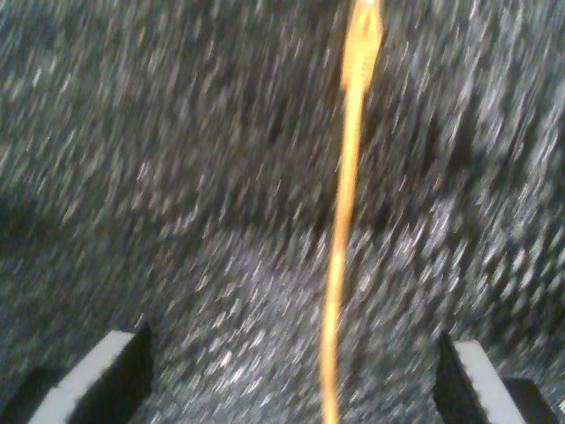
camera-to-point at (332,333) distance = 0.247 m
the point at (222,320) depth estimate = 0.246 m
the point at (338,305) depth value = 0.244 m
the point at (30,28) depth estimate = 0.214 m
